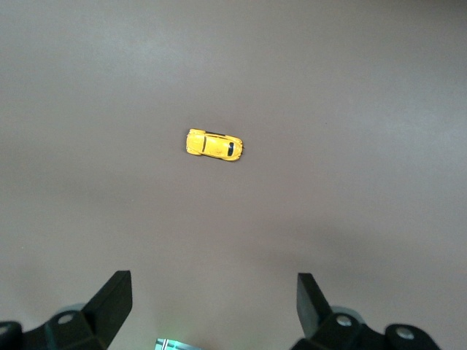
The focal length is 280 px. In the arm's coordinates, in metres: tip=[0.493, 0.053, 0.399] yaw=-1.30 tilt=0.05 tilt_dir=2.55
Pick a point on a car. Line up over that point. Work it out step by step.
Car: pixel (214, 146)
Going straight down, the gripper lands at: (236, 175)
Offset right in the picture ≈ -0.039 m
Offset up in the picture ≈ 0.060 m
Picture right, in the arm's axes = (cos(yaw), sin(yaw)) = (cos(-1.30), sin(-1.30)) = (0.267, -0.964)
Picture up, in the arm's axes = (-sin(yaw), cos(yaw)) = (0.964, 0.267)
Move = offset right × picture right + offset up × picture up = -0.039 × (0.267, -0.964) + 0.060 × (0.964, 0.267) = (0.047, 0.054) m
Target = tip + move = (0.493, 0.053) + (0.047, 0.054) = (0.540, 0.107) m
Distance to move = √(0.047² + 0.054²) = 0.072 m
Lined up already (within 0.02 m)? 0.072 ≥ 0.02, so no
